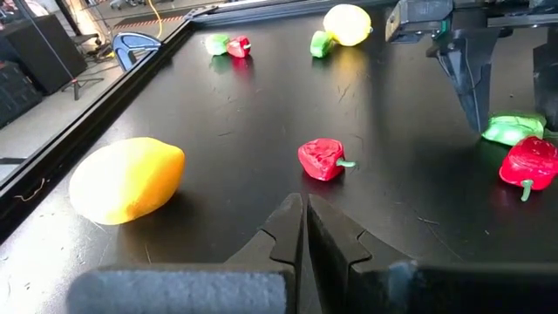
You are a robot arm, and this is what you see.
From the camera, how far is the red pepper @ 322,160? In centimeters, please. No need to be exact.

21 centimeters

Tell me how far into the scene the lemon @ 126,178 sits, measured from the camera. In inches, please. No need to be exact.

7 inches

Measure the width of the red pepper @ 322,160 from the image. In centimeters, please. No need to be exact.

4 centimeters

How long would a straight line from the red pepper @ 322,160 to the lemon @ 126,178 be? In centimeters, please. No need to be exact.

14 centimeters

